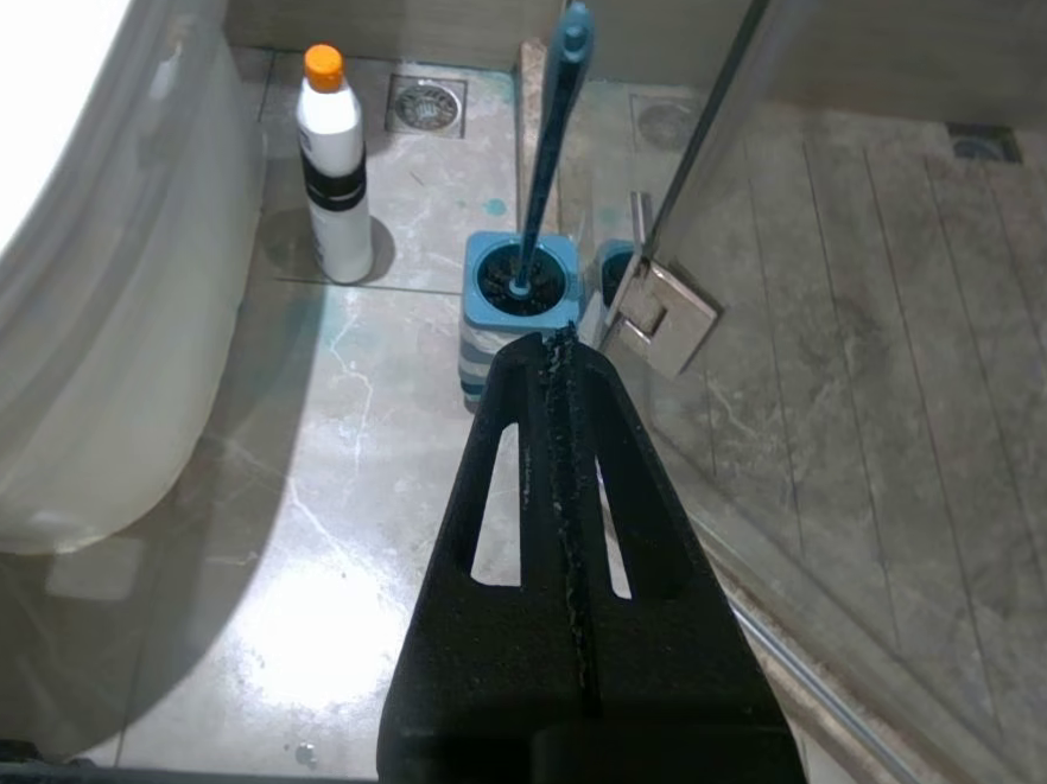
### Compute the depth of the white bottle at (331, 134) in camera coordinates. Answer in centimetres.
The depth is 61.5 centimetres.

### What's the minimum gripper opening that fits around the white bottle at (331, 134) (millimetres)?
It's about 51 millimetres across.

